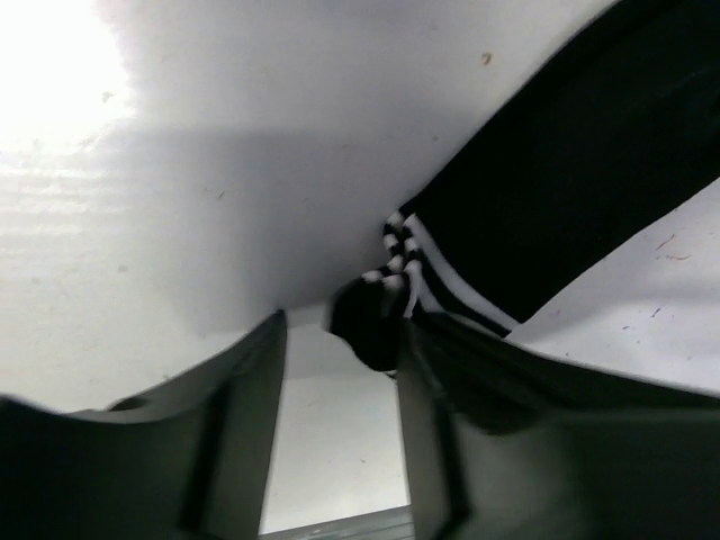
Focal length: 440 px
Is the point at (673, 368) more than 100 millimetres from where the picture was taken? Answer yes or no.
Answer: Yes
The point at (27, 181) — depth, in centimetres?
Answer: About 10.1 centimetres.
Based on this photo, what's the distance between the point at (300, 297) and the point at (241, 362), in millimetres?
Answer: roughly 49 millimetres
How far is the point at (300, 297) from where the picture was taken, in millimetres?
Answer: Around 147 millimetres.
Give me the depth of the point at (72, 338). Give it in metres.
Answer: That's 0.134 metres.
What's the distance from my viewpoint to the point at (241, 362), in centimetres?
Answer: The point at (241, 362) sits about 9.9 centimetres away.
